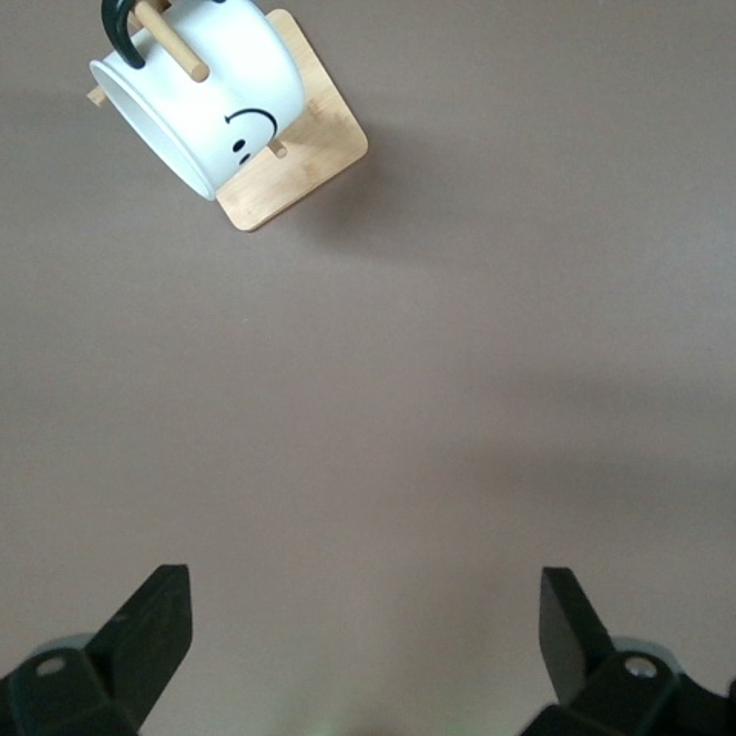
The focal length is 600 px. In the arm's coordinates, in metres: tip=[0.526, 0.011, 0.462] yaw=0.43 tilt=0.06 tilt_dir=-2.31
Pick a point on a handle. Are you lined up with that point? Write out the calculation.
Handle: pixel (117, 29)
Going straight down, the gripper lands at: (417, 384)
Error right in the image ~ -0.134 m
Error up in the image ~ 0.220 m
Image right, in the arm's axes = (cos(yaw), sin(yaw)) = (cos(0.43), sin(0.43)) = (0.909, 0.417)
Image up, in the arm's axes = (-sin(yaw), cos(yaw)) = (-0.417, 0.909)
Move = error right * image right + error up * image up = -0.134 * (0.909, 0.417) + 0.220 * (-0.417, 0.909) = (-0.214, 0.144) m
Target = tip + move = (0.526, 0.011) + (-0.214, 0.144) = (0.312, 0.155) m
Distance to move = sqrt((-0.214)**2 + 0.144**2) = 0.258 m
Lined up (within 0.02 m)? 0.258 >= 0.02, so no
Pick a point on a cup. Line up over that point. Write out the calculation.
Cup: pixel (206, 126)
Going straight down, the gripper lands at: (417, 384)
Error right in the image ~ -0.104 m
Error up in the image ~ 0.182 m
Image right, in the arm's axes = (cos(yaw), sin(yaw)) = (cos(0.43), sin(0.43)) = (0.909, 0.417)
Image up, in the arm's axes = (-sin(yaw), cos(yaw)) = (-0.417, 0.909)
Move = error right * image right + error up * image up = -0.104 * (0.909, 0.417) + 0.182 * (-0.417, 0.909) = (-0.170, 0.122) m
Target = tip + move = (0.526, 0.011) + (-0.170, 0.122) = (0.356, 0.133) m
Distance to move = sqrt((-0.170)**2 + 0.122**2) = 0.209 m
Already lined up (within 0.02 m)? 0.209 >= 0.02, so no
